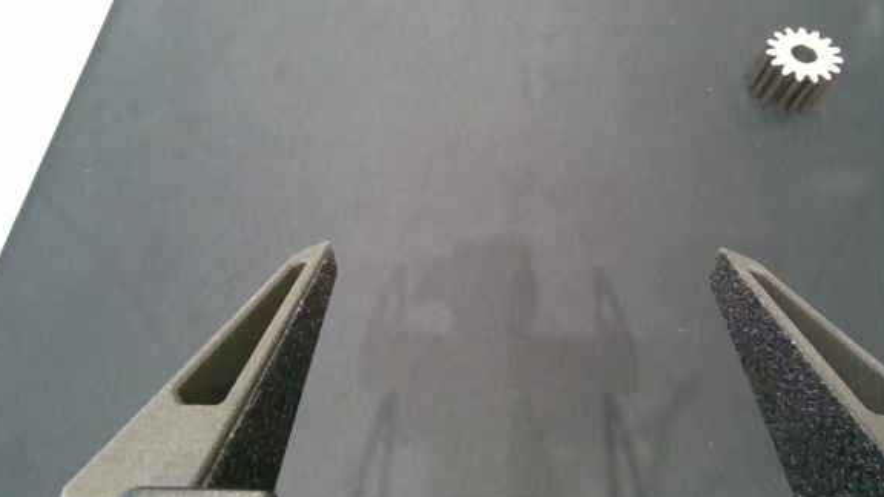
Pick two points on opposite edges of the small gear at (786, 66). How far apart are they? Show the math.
Physical size ≈ 4.0 cm
Edge pixels: (764, 54), (826, 88)
Apparent size = √((826 − 764)² + (88 − 54)²) = 71 px
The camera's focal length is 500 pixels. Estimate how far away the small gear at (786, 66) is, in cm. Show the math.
Depth = focal length × physical size / apparent size = 500 × 4.0 / 71 = 28.2 cm
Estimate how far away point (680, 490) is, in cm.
21.6
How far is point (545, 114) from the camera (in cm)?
30.1
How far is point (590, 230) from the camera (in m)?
0.27
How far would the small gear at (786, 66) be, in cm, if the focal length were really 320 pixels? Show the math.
Depth = focal length × physical size / apparent size = 320 × 4.0 / 71 = 18.0 cm
